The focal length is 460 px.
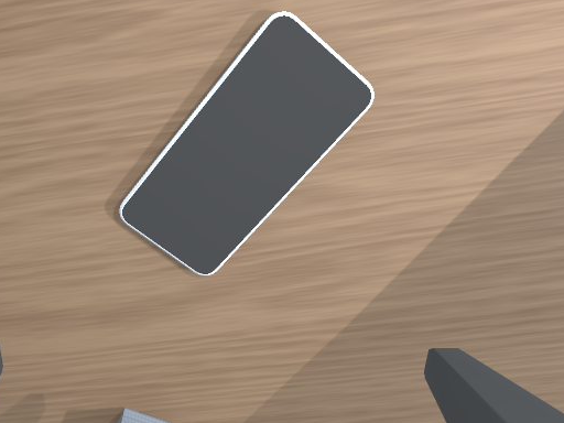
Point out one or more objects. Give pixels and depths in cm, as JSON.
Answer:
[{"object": "phone", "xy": [247, 144], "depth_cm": 27.1}]

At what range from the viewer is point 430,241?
320mm

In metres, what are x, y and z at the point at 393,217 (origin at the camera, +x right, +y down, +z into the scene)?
(0.069, 0.004, 0.310)

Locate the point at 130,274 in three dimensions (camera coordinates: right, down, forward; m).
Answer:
(-0.103, 0.043, 0.304)

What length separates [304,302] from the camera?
1.076 feet

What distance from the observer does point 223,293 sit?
31.8 centimetres

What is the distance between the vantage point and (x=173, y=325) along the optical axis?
0.32 m

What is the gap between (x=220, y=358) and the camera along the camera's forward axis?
339 millimetres

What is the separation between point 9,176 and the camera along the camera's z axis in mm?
267

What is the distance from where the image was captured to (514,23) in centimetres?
27.2

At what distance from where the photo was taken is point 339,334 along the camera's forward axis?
342 mm
